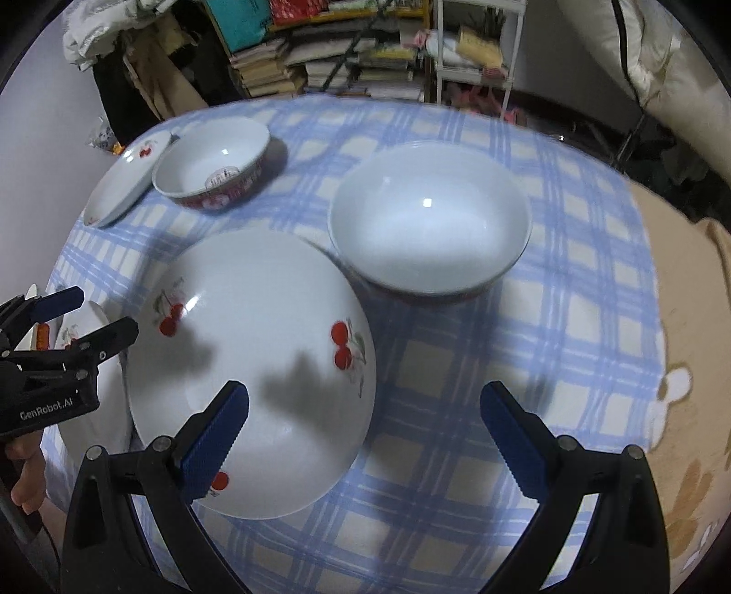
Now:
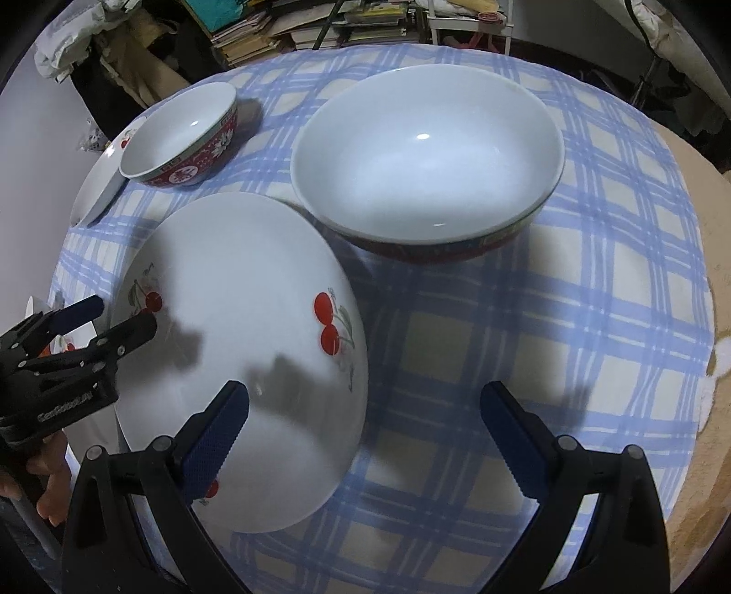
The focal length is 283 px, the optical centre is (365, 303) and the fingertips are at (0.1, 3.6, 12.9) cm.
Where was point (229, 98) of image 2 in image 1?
[263, 138]
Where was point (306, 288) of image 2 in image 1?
[325, 316]
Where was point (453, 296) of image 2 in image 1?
[440, 330]
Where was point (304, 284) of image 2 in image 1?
[324, 313]
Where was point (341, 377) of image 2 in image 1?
[351, 387]
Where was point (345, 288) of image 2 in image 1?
[361, 318]
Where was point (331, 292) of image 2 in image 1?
[349, 321]
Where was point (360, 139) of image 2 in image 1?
[378, 200]
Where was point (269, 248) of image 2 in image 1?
[295, 280]
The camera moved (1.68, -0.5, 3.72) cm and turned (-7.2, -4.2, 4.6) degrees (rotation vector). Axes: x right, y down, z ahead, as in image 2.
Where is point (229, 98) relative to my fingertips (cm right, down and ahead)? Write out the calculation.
Match in image 1: (263, 138)
Lens distortion: too large to triangulate
Depth ≈ 16.5 cm
Right of the camera ≈ -11.1 cm
Down from the camera ≈ -16.7 cm
From the fingertips = (right, down, depth) - fingertips = (-11.1, -16.7, 16.5) - (0.1, 3.6, 12.9) = (-11.2, -20.3, 3.6) cm
If I closed now, would that point be between the fingertips? no
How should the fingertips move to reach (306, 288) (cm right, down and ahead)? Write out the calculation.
Match in image 1: (325, 316)
Lens distortion: small
Without the rotation = (325, 316) rotated by (7.2, 4.2, -4.6) degrees = (346, 283)
Shift in x = 346 - 306 = 40 px
Pixels from centre = 346 - 365 = -19 px
Depth = (focal length × move right - pixels from centre × move ahead) / shift = (283 × 1.68 - (-19) × 3.72) / 40 = (475.44 - (-70.68)) / 40 = 546.12 / 40 = 13.7 cm
Right of the camera = (x - centre x) × depth / focal length = (306 - 365) × 13.7 / 283 = -2.9 cm
Down from the camera = (y - centre y) × depth / focal length = (288 - 303) × 13.7 / 283 = -0.7 cm
From the fingertips = (right, down, depth) - fingertips = (-2.9, -0.7, 13.7) - (0.1, 3.6, 12.9) = (-3.0, -4.3, 0.8) cm
If I closed now, would that point be between the fingertips? no
